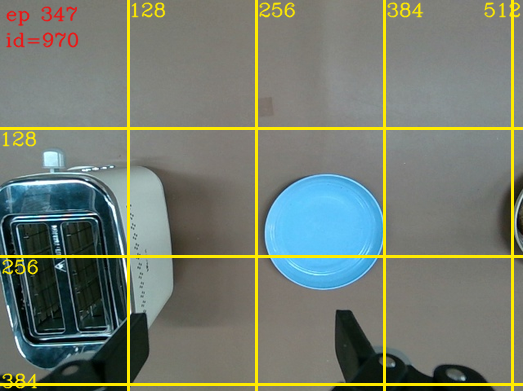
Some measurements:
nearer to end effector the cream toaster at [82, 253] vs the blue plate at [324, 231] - The cream toaster
